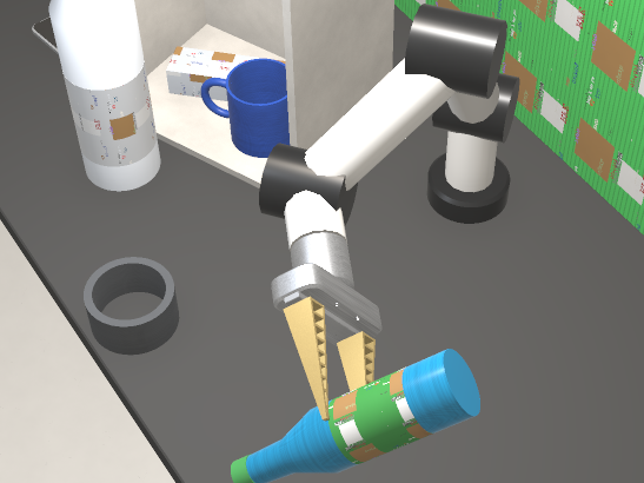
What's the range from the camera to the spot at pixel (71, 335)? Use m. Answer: 2.39 metres
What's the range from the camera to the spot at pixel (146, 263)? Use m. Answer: 1.36 metres
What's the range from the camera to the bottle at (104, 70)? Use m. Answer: 1.36 metres
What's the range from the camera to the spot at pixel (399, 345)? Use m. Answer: 1.34 metres
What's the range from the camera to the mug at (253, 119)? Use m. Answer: 1.47 metres
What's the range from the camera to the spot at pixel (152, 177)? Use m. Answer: 1.51 metres
